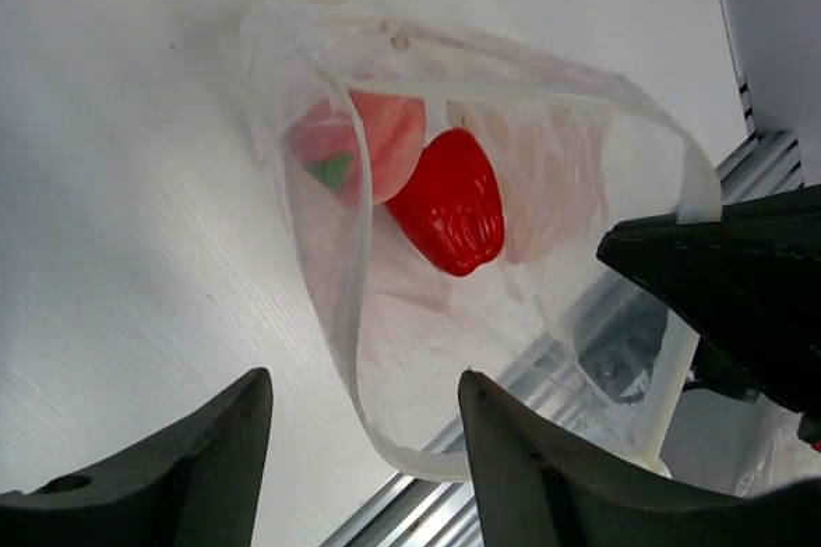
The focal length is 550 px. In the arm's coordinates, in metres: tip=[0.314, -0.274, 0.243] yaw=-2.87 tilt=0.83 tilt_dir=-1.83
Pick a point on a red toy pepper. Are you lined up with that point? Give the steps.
Red toy pepper: pixel (447, 208)
Where the gripper would land if lowered straight down: (197, 281)
Gap right in the image ≈ 0.134 m
Gap up in the image ≈ 0.049 m
Image right, in the arm's axes = (cos(yaw), sin(yaw)) = (cos(-2.87), sin(-2.87)) = (-0.963, -0.268)
Image up, in the arm's axes = (-sin(yaw), cos(yaw)) = (0.268, -0.963)
Move = gap right · image right + gap up · image up = 0.134 · (-0.963, -0.268) + 0.049 · (0.268, -0.963) = (-0.116, -0.083) m
Target = tip + move = (0.314, -0.274) + (-0.116, -0.083) = (0.198, -0.357) m
Distance to move = √((-0.116)² + (-0.083)²) = 0.143 m
Lined up (within 0.02 m)? 0.143 ≥ 0.02, so no
